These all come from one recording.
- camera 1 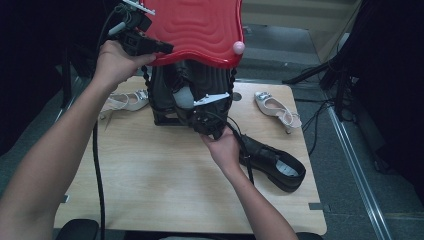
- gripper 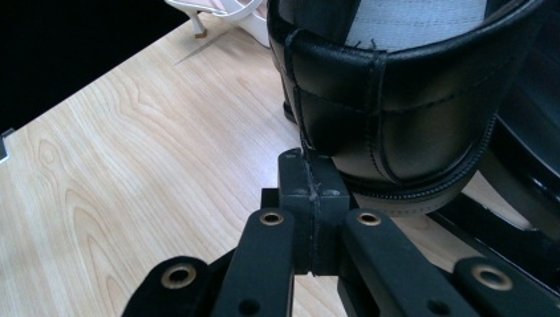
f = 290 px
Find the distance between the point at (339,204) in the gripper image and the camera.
0.081 metres.

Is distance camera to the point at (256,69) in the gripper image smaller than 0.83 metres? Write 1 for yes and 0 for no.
1

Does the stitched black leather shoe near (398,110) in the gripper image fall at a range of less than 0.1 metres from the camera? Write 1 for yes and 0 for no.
1

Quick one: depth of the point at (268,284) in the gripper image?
0.053 metres.

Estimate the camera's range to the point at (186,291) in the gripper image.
0.053 metres.

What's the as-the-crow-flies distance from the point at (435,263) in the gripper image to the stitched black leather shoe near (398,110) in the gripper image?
0.187 metres.

